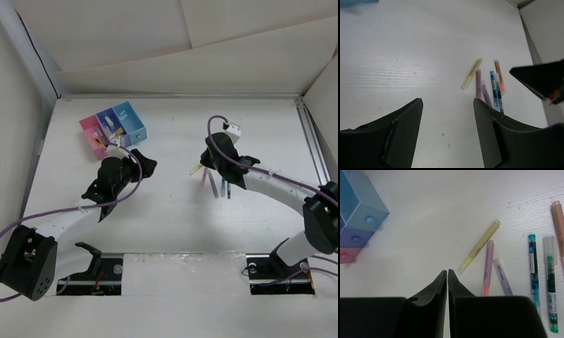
- From the pink pen at (488, 266), how far is the yellow stick at (480, 245)? No need to be exact. Don't use digits.
- Four centimetres
- between the green pen at (551, 296) and point (492, 220) which is further from camera
- Point (492, 220)
- Depth to the pink pen at (488, 266), please. No need to be exact. Don't use digits.
- Twenty-four centimetres
- Is point (432, 183) set back farther from the camera than the yellow stick at (480, 245)? Answer yes or no.
- Yes
- Does the gap between the lens and point (477, 213) exceed 13 centimetres? Answer yes or no.
- Yes
- Tell me if point (413, 201) is nearer to the camera than 60 centimetres. Answer yes or no.
- Yes
